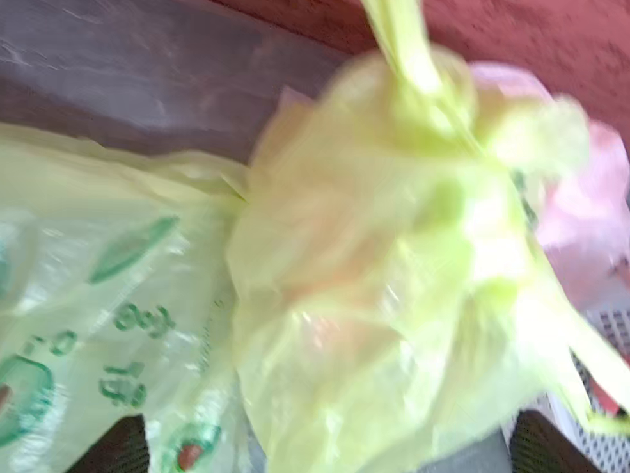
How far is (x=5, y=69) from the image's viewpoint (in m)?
0.303

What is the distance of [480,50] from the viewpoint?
452 millimetres

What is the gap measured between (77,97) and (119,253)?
0.141m

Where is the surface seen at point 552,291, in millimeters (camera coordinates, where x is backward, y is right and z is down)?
(-178, 98, 20)

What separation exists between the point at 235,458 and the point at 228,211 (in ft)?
0.517

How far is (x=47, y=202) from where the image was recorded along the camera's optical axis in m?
0.233

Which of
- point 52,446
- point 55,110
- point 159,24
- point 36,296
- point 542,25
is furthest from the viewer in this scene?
point 542,25

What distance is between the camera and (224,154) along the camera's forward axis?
0.363 m

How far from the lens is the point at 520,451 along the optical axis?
0.095 meters

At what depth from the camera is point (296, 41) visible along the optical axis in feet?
1.383

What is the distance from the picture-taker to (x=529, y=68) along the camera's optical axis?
47.2 centimetres

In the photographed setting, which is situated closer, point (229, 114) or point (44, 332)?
point (44, 332)

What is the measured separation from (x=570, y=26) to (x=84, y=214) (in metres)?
0.458

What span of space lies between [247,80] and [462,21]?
223 millimetres

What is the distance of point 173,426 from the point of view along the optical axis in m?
0.286

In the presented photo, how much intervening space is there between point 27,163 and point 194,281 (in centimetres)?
11.8

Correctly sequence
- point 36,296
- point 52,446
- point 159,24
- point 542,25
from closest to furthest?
point 36,296
point 52,446
point 159,24
point 542,25

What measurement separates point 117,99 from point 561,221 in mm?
339

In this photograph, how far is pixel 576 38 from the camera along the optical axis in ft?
1.386

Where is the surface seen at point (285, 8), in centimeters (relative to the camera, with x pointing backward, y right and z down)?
(-41.1, -2.9, -21.3)

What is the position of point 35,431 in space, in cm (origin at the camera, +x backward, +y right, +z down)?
(-26.6, -16.0, 10.3)

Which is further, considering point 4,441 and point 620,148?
point 620,148
